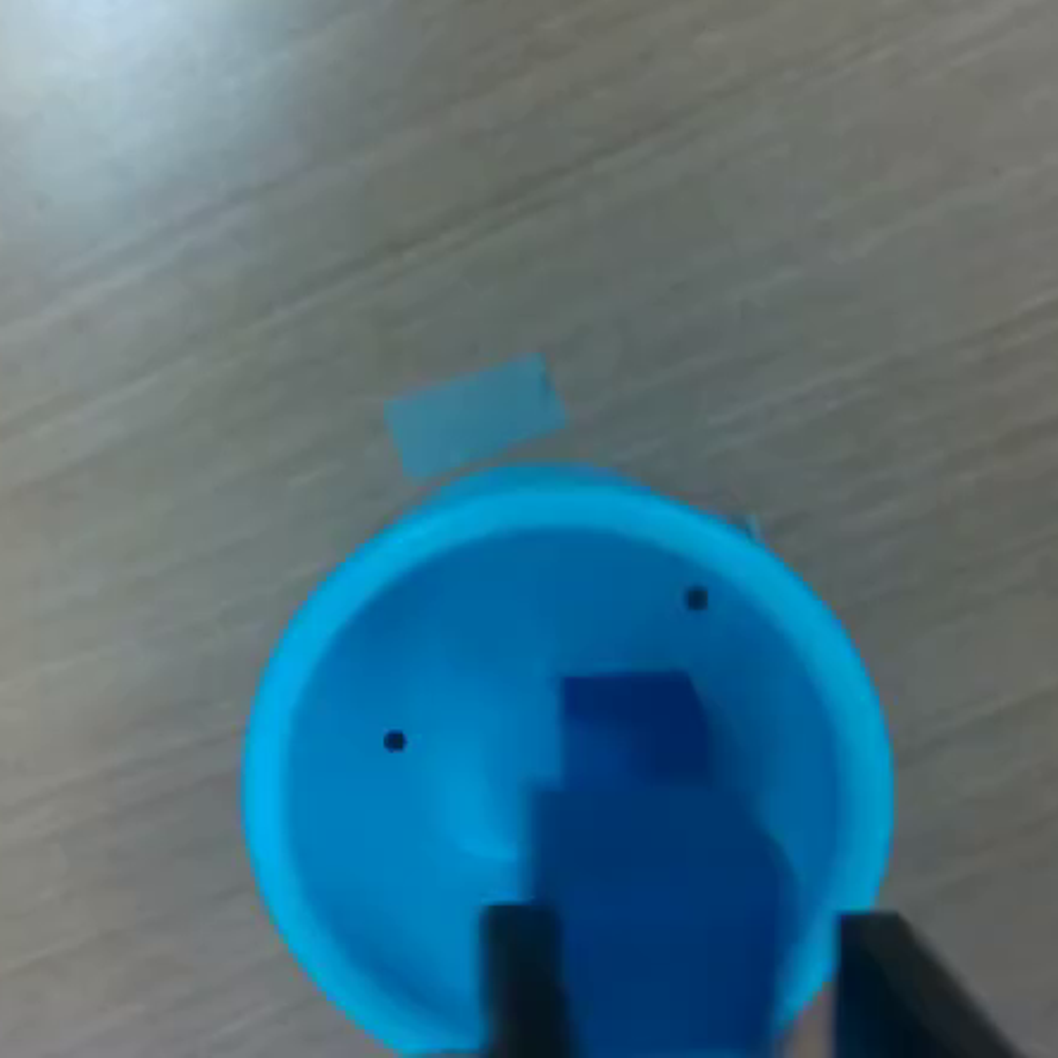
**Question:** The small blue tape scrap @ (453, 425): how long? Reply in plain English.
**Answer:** That's around 3.3 centimetres.

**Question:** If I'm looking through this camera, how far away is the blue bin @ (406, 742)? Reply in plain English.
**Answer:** Roughly 29.4 centimetres from the viewpoint.

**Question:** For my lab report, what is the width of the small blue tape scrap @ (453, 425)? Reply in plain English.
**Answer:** About 1.7 centimetres, judging by the image.

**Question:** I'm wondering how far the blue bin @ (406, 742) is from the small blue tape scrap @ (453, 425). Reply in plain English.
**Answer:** I get 6.5 centimetres.

